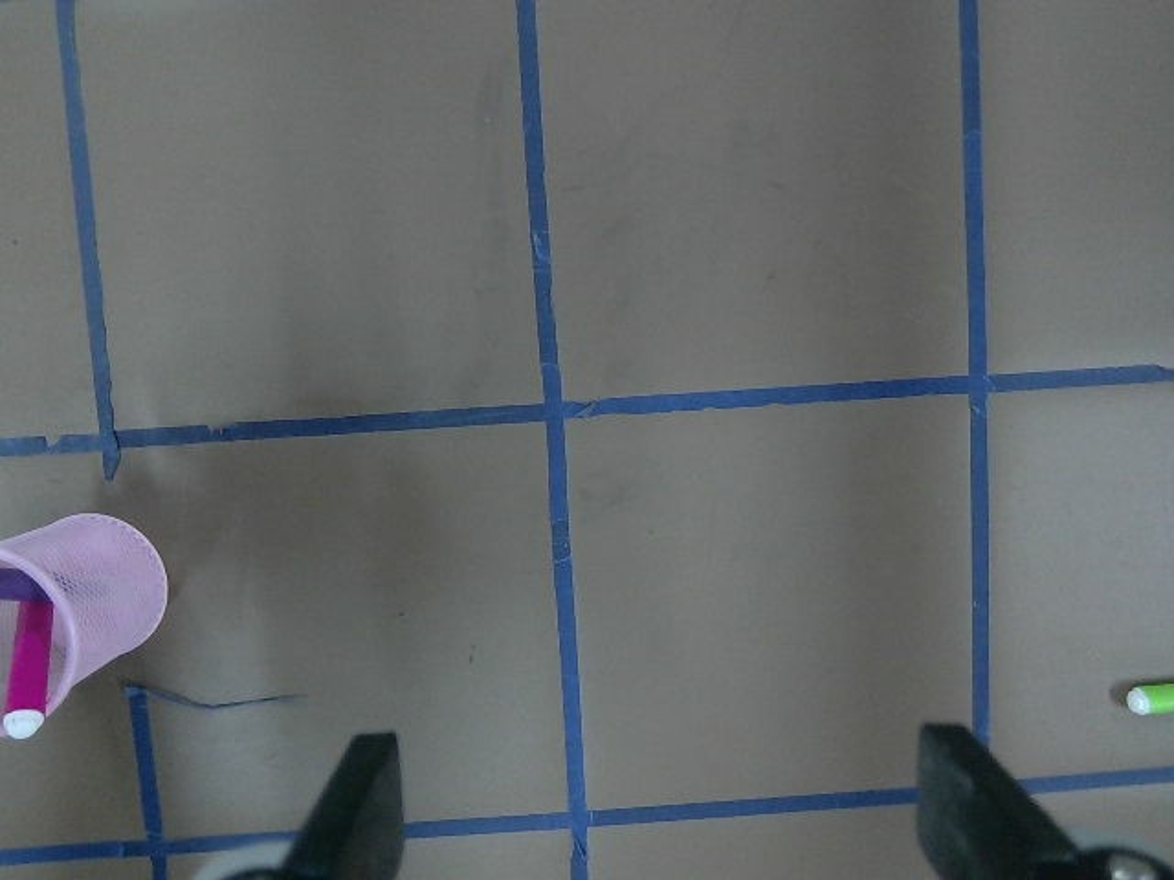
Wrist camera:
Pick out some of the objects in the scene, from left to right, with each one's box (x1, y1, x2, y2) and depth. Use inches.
- pink mesh pen cup: [0, 513, 167, 739], 15.7 in
- magenta marker: [4, 601, 53, 739], 14.7 in

